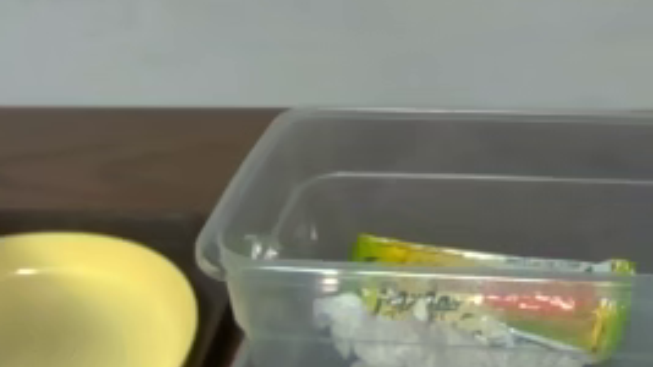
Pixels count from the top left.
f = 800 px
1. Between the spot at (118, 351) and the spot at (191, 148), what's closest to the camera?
I'd say the spot at (118, 351).
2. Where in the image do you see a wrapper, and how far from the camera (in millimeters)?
(487, 289), 255 millimeters
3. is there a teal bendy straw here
no
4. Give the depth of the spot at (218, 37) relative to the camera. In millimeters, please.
Close to 618 millimeters.
